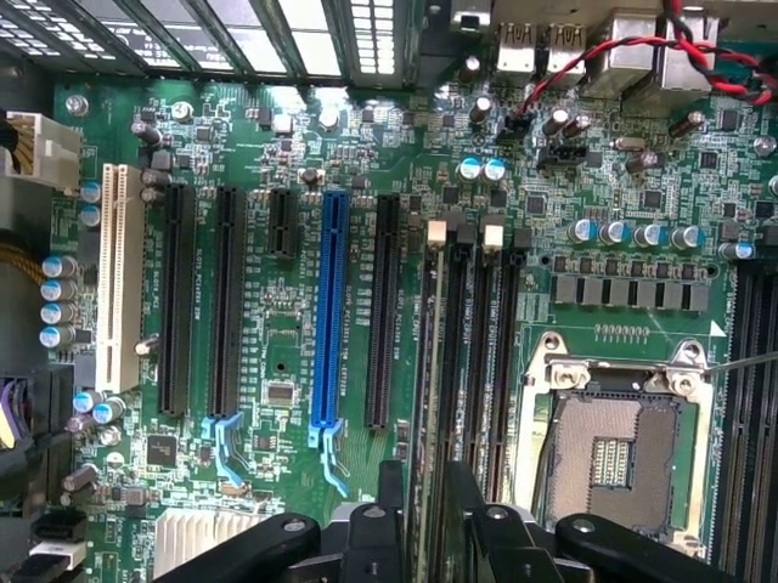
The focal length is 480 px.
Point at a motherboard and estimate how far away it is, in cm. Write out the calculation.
Position in the image: (331, 279)
Opposite edges: (47, 328), (732, 326)
Span in the image = √((732 − 47)² + (328 − 326)²) = 685 px
Real span ≈ 27.0 cm
Depth = focal length × real span ÷ span in the image = 480 × 27.0 ÷ 685 = 18.9 cm
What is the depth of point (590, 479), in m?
0.191
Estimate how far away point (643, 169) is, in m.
0.180
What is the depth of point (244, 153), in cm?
18.9
